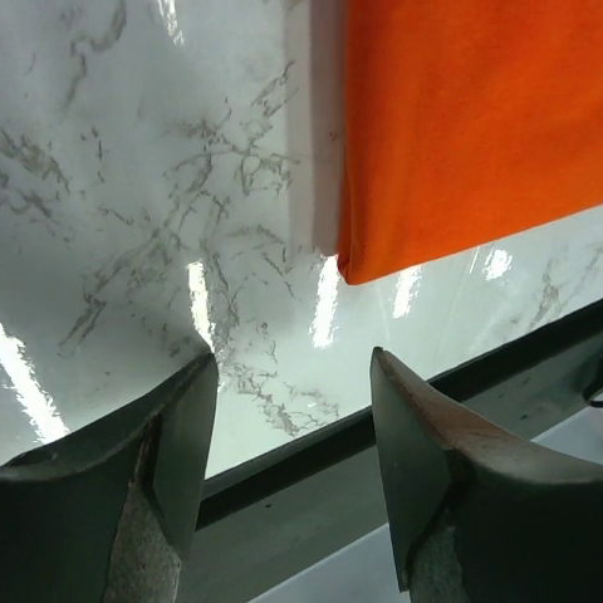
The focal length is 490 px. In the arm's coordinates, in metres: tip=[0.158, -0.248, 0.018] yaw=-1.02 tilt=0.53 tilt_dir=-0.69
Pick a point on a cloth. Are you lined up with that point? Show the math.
Cloth: at (504, 116)
Going straight down, the gripper lands at: (270, 339)
Offset right in the picture ≈ 0.060 m
Offset up in the picture ≈ 0.065 m
Picture right, in the arm's axes = (cos(yaw), sin(yaw)) = (cos(-1.02), sin(-1.02)) = (0.523, -0.852)
Picture up, in the arm's axes = (-sin(yaw), cos(yaw)) = (0.852, 0.523)
Move = offset right × picture right + offset up × picture up = 0.060 × (0.523, -0.852) + 0.065 × (0.852, 0.523) = (0.087, -0.017) m
New position = tip + move = (0.158, -0.248) + (0.087, -0.017) = (0.245, -0.265) m
Length of the move = √(0.087² + (-0.017)²) = 0.089 m
Lined up (within 0.02 m)? 0.089 ≥ 0.02, so no
